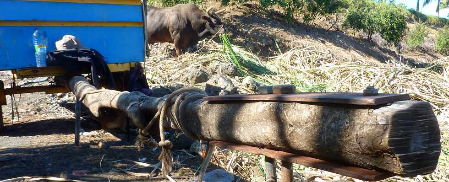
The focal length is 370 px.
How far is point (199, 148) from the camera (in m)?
4.508
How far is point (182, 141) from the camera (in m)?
4.738
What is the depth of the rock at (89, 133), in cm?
514.5
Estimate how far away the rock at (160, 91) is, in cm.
648.4
